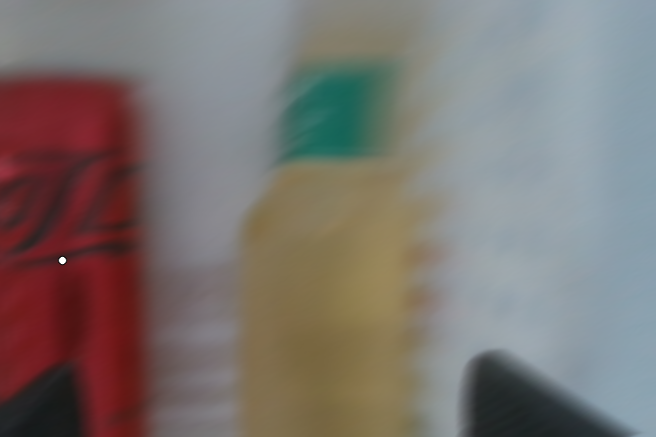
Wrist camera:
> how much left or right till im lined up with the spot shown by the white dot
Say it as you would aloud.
three inches to the left
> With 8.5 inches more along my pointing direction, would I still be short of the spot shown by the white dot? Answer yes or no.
no
